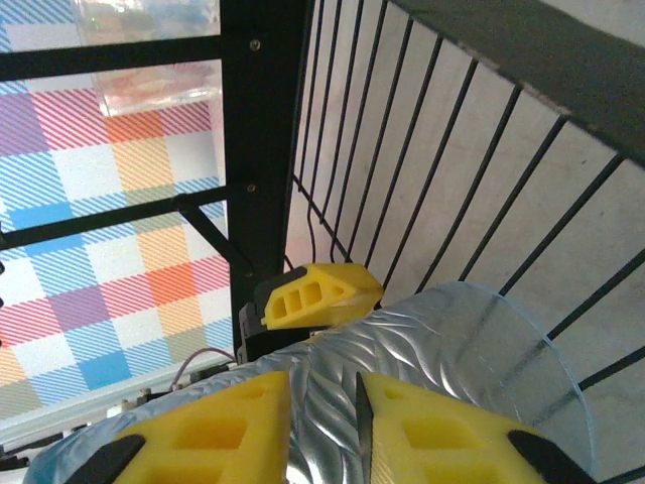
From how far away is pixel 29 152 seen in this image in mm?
609

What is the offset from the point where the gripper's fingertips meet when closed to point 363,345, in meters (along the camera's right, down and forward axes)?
(0.013, -0.002, 0.037)

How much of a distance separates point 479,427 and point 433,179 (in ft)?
0.454

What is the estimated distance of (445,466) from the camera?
0.187ft

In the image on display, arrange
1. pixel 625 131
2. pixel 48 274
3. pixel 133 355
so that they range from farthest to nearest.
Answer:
pixel 133 355 → pixel 48 274 → pixel 625 131

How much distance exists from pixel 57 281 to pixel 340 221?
25.72 inches

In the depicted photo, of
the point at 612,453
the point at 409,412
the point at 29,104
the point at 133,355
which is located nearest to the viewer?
the point at 409,412

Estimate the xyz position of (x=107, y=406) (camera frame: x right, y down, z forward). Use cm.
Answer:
(-45.2, 35.1, 84.3)

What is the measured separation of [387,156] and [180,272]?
69.2 cm

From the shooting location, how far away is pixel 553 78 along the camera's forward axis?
0.398 ft

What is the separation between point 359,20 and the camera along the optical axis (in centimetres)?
20.4

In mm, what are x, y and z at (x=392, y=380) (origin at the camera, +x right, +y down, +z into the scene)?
(16, 29, 83)

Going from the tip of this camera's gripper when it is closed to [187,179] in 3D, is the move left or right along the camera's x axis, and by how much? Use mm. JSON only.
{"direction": "left", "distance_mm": 244}

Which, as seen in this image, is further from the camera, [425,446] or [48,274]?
[48,274]

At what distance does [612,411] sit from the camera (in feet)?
0.432

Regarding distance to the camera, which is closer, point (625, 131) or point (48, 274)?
point (625, 131)

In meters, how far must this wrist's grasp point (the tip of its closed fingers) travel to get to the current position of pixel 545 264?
0.099

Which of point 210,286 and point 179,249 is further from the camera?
point 210,286

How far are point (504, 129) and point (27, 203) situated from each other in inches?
28.83

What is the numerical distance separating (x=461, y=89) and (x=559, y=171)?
0.171 feet

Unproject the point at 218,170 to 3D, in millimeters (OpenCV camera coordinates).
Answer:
(-184, -134, 730)

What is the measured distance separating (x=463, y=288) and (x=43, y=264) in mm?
757

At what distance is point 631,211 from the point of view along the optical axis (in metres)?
0.112

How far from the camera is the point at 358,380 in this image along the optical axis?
87 millimetres

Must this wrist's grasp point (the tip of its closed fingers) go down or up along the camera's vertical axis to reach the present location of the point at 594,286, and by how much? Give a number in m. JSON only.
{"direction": "up", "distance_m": 0.021}

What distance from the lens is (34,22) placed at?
0.546 m

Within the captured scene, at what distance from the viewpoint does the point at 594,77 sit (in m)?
0.111
